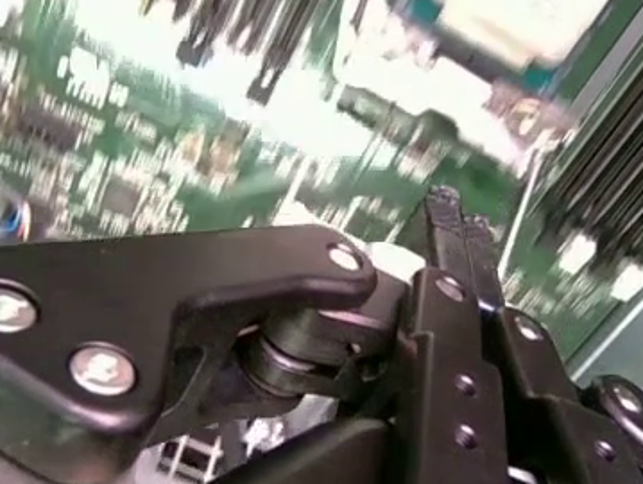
Question: What depth does the camera see point [67, 43] at? Roughly is fine.
Answer: Approximately 21 cm.

Question: how about point [181, 43], is it farther than 40 cm from the camera
(yes/no)
Answer: No.

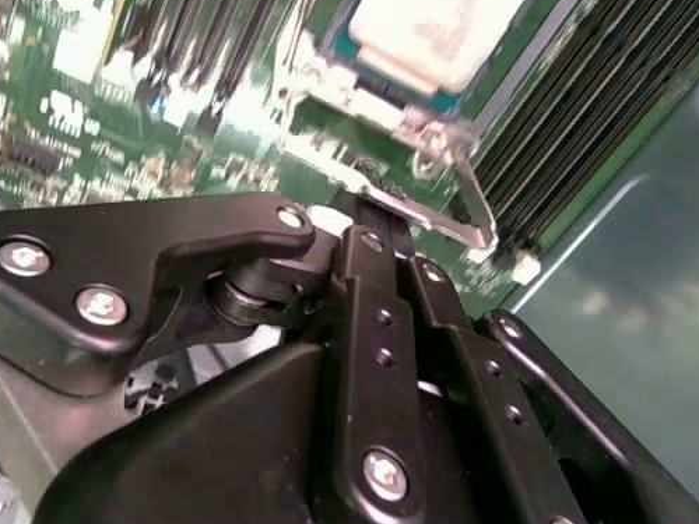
Question: What depth does the camera see point [250, 510] at? Roughly is fine.
Answer: Approximately 6 cm.

Question: how about the cpu at [438, 3], is it farther than 9 cm from the camera
(yes/no)
Answer: Yes.

